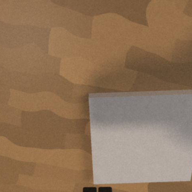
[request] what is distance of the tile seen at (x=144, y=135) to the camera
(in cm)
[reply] Approx. 21.7 centimetres
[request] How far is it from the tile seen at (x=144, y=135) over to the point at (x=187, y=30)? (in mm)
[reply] Approx. 94 millimetres
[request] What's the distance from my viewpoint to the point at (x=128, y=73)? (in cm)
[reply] Approx. 20.1 centimetres
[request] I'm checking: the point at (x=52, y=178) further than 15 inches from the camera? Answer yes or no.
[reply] No
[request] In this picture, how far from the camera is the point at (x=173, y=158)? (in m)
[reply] Approx. 0.229 metres
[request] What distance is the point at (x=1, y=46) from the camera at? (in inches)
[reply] Approx. 7.5 inches
